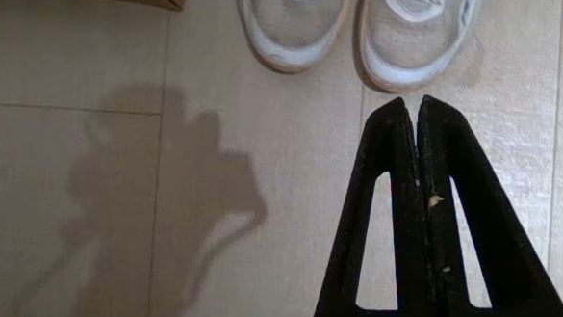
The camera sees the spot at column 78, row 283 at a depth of 672 mm.
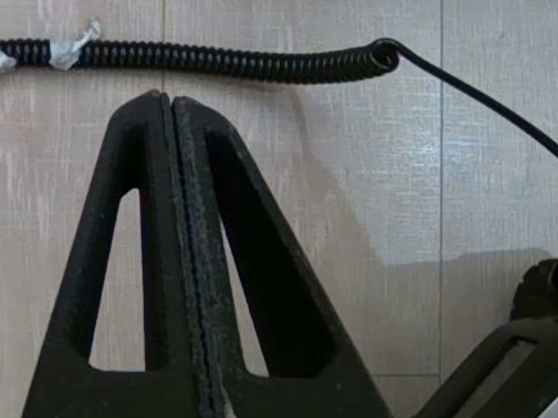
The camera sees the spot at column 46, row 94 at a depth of 583 mm.
